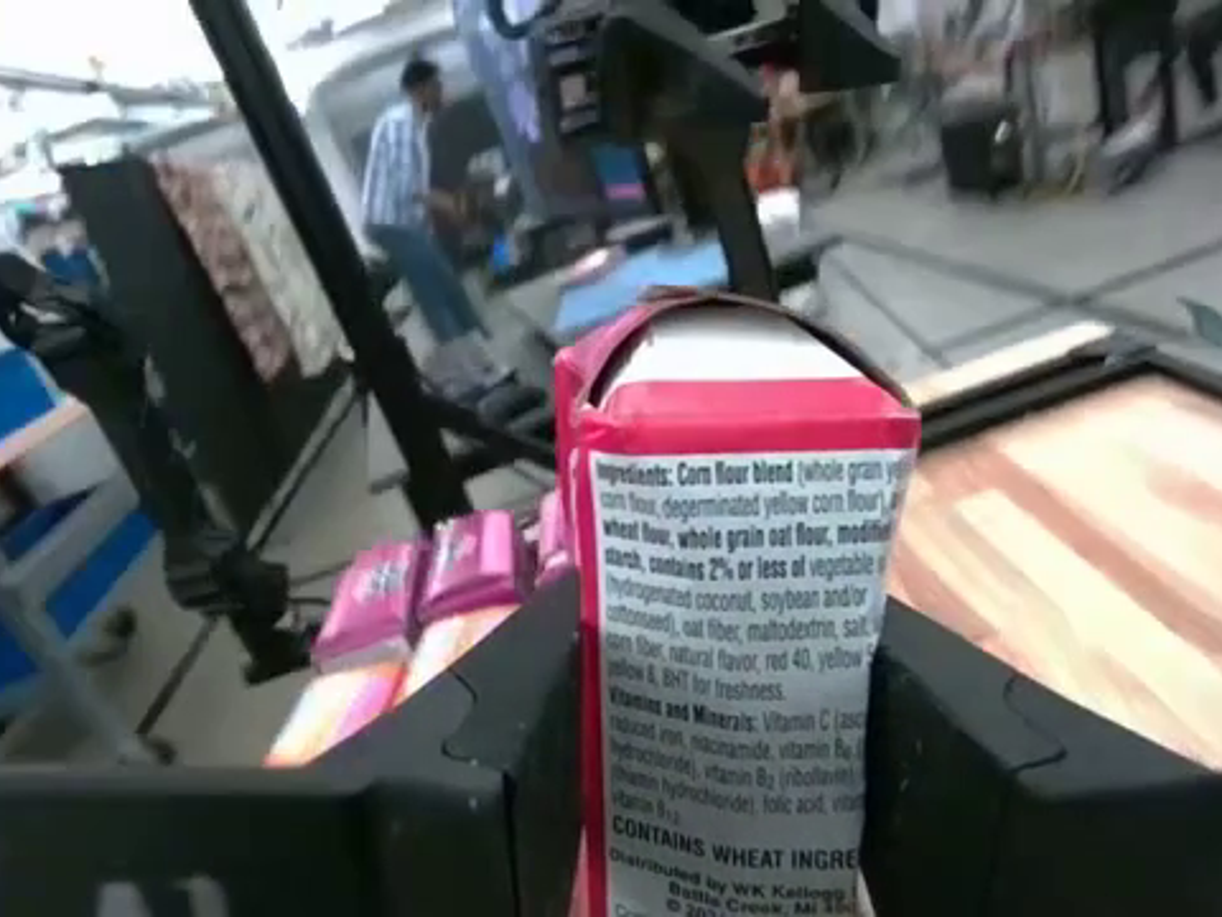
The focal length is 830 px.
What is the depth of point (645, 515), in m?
0.08
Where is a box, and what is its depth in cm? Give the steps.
Pixel: (744, 441)
Opposite edges: (583, 605), (881, 602)
Apparent size = √((881 - 583)² + (605 - 602)²) = 298 px
True size ≈ 3.0 cm
Distance = focal length × true size / apparent size = 830 × 3.0 / 298 = 8.4 cm
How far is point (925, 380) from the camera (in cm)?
104.2
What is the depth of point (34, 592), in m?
2.31
